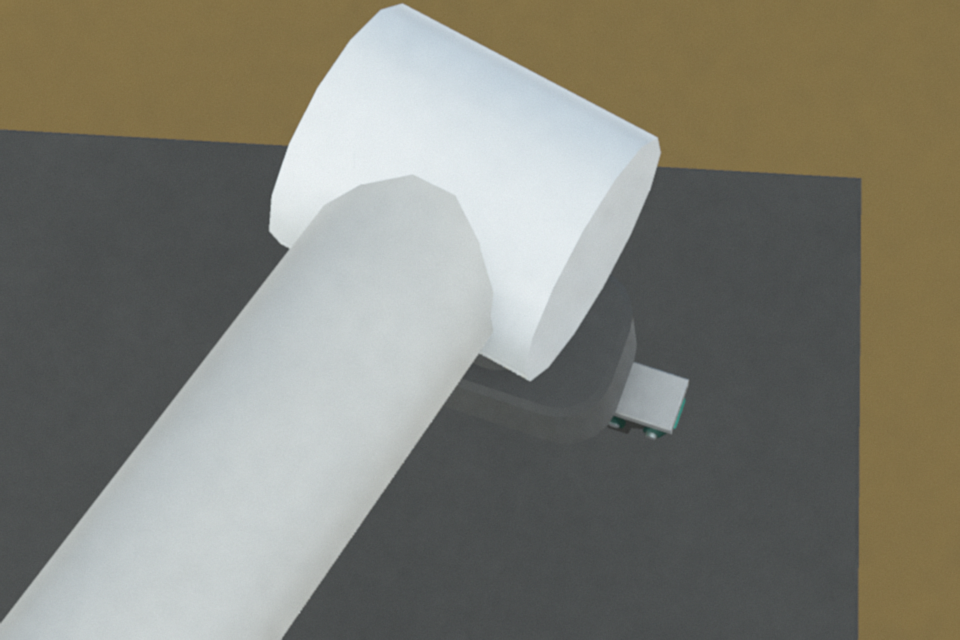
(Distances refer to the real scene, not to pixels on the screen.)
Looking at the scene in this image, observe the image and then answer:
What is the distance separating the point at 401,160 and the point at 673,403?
0.778 ft

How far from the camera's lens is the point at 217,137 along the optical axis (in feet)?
6.528

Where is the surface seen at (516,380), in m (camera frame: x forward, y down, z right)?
(0.945, 0.022, 0.013)

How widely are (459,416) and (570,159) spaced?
1.197ft

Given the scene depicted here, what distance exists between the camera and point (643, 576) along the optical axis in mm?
1104

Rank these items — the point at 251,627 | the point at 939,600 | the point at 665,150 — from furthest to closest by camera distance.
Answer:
the point at 665,150 > the point at 939,600 > the point at 251,627

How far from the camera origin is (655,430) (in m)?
1.007

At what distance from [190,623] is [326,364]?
88mm

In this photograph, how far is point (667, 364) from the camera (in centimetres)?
114.0

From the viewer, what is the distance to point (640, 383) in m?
0.987

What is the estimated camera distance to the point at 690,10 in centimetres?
203.2

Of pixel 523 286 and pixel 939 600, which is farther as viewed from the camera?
pixel 939 600

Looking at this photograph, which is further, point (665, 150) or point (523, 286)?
point (665, 150)

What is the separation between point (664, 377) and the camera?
987 millimetres

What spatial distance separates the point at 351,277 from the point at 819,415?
42.0cm

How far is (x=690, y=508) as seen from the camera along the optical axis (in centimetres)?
111.5

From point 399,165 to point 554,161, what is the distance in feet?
0.152

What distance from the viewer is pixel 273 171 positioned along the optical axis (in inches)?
46.22

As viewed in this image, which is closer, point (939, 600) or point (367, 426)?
point (367, 426)

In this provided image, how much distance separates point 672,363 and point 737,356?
2.9cm

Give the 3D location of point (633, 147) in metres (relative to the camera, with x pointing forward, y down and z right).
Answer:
(0.788, -0.052, 0.046)

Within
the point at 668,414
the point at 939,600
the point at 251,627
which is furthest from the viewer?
the point at 939,600

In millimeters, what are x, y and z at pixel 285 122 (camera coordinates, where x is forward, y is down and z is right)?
(1995, -150, -148)
